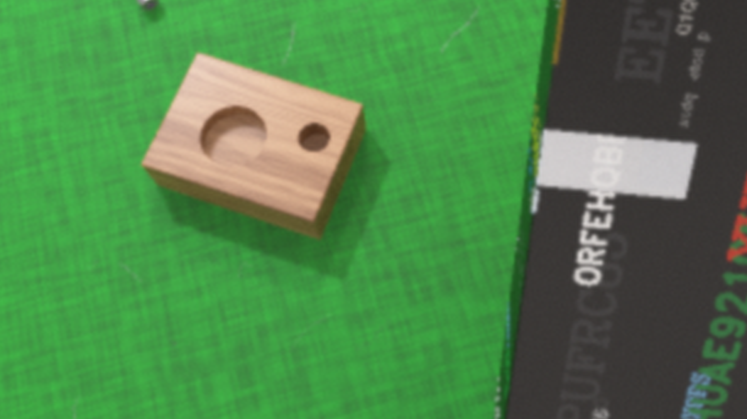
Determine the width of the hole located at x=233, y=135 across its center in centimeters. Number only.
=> 2
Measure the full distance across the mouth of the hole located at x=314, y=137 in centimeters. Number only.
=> 1
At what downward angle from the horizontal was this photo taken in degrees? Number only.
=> 70
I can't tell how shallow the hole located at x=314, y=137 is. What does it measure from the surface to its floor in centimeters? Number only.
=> 1
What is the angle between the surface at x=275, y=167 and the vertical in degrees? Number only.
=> 90
